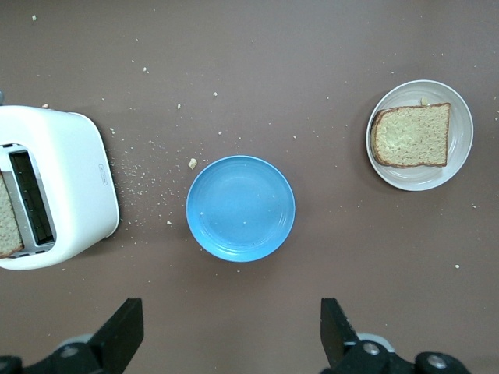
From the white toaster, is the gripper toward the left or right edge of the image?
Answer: right
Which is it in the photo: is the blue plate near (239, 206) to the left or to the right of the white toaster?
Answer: right
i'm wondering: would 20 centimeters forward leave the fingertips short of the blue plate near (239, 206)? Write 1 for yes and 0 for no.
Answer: 1
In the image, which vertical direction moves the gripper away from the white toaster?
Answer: down
